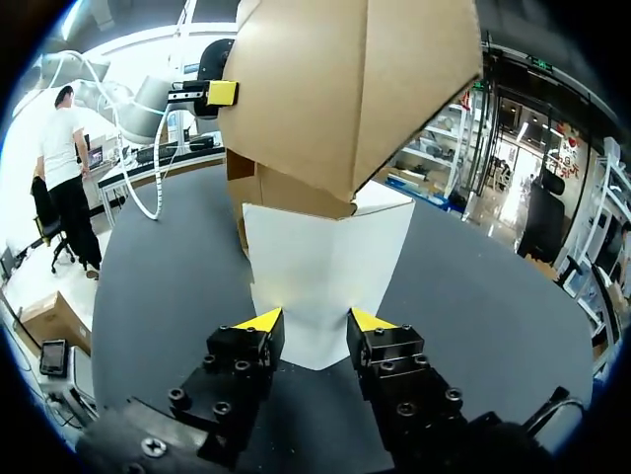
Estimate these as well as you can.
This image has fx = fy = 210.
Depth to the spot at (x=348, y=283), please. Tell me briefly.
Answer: Estimated at 9.6 cm.
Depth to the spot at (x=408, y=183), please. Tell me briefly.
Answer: Estimated at 228.1 cm.
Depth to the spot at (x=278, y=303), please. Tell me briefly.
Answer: Estimated at 10.9 cm.
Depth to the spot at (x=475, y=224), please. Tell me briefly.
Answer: Estimated at 212.9 cm.
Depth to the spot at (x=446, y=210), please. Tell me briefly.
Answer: Estimated at 207.5 cm.
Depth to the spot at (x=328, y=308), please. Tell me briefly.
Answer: Estimated at 9.8 cm.
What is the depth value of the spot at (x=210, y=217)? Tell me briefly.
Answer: The spot at (x=210, y=217) sits about 33.6 cm away.
